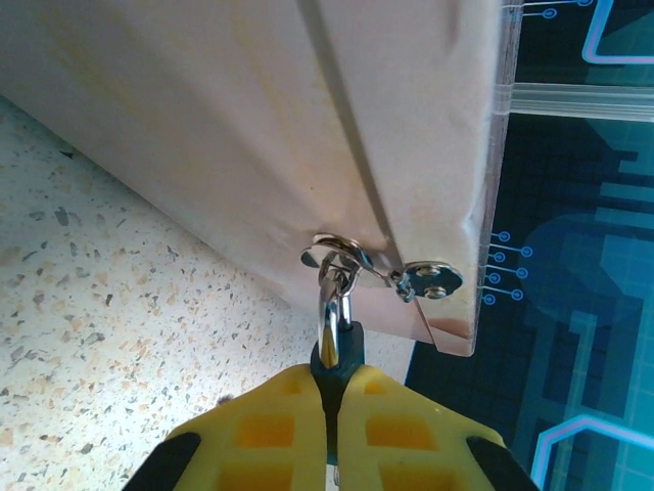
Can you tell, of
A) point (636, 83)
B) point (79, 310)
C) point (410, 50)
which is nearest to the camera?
point (410, 50)

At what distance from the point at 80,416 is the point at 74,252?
52 millimetres

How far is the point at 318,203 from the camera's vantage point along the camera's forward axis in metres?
0.073

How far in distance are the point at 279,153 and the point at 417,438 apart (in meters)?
0.053

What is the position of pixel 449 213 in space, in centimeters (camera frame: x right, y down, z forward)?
(1.9, -0.5, 6.1)

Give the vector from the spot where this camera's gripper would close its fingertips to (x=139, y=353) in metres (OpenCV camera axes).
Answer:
(-0.065, 0.003, 0.041)

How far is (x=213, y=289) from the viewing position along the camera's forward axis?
162mm

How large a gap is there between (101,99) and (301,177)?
3.7 centimetres

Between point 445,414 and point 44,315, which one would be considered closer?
point 445,414

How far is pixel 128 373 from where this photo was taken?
132mm

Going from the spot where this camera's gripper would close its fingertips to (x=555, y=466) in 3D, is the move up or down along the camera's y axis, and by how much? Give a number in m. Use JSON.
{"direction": "down", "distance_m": 0.287}

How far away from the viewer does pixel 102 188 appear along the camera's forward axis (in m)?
0.111

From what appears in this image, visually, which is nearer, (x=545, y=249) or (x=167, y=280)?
(x=167, y=280)

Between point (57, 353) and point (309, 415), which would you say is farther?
point (57, 353)

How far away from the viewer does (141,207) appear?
124 mm

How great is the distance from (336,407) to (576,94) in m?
0.774

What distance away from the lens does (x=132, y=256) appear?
124 mm

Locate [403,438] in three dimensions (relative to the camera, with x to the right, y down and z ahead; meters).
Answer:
(0.013, 0.034, 0.069)

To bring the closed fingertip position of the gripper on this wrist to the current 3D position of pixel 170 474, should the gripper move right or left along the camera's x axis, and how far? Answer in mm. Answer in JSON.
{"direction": "left", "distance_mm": 22}

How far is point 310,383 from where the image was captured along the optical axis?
3.21 inches

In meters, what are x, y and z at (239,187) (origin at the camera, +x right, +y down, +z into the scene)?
(-0.017, -0.011, 0.079)

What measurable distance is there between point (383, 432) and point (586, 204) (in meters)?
0.713

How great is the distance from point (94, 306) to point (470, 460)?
0.353 ft

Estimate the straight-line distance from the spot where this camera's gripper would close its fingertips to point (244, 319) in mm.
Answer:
102

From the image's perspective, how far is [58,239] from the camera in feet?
0.337

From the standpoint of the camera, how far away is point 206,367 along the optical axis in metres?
0.168

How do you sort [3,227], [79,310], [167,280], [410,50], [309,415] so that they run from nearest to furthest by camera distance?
1. [410,50]
2. [309,415]
3. [3,227]
4. [79,310]
5. [167,280]
